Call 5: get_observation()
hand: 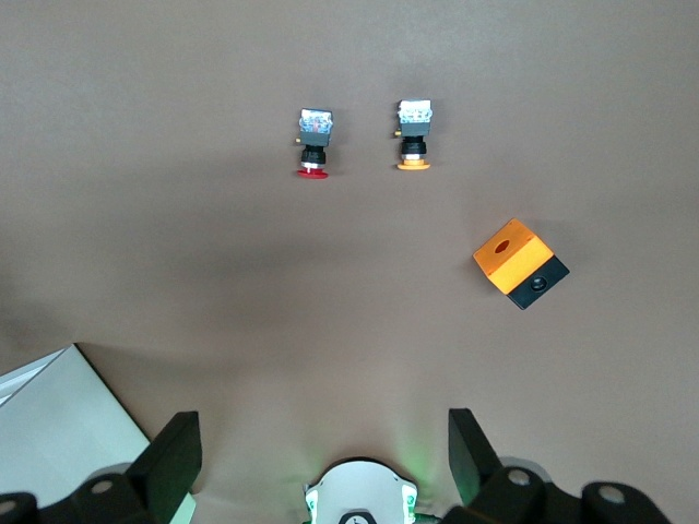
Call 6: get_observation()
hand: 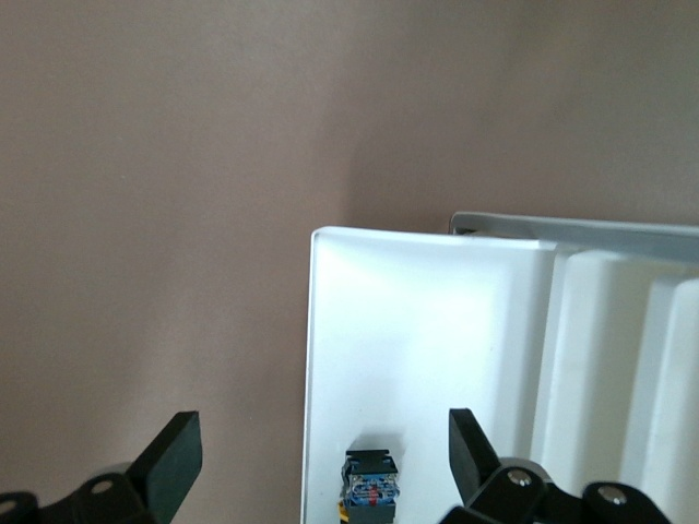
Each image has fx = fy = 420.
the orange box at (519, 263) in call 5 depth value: 0.48 meters
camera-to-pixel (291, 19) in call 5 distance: 0.46 meters
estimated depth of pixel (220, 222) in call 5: 0.55 meters
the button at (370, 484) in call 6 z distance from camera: 0.28 meters
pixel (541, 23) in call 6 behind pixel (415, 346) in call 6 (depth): 0.06 meters
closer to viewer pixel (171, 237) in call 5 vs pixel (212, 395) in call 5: pixel (171, 237) in call 5
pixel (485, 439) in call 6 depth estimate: 0.12 meters
